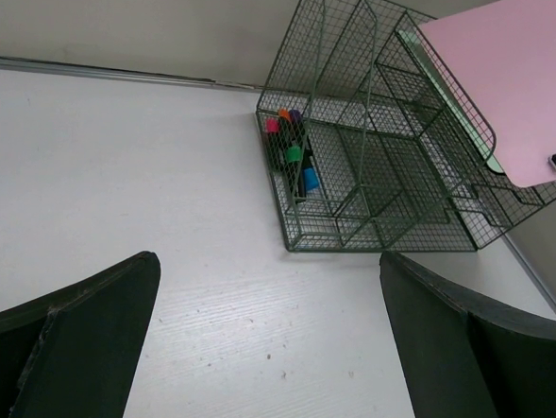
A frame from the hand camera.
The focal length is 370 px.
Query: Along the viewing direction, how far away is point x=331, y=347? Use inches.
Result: around 18.2 in
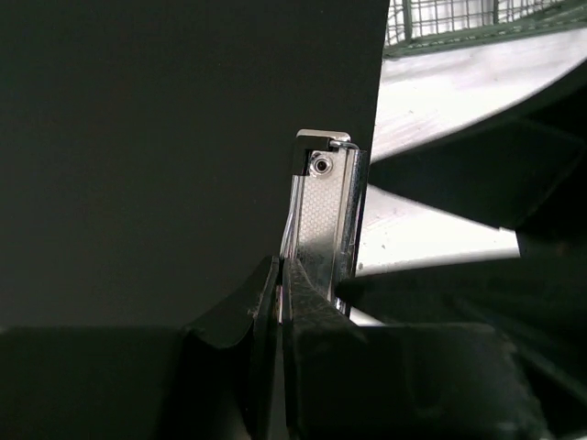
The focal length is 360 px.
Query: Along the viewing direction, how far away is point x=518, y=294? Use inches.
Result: around 3.5 in
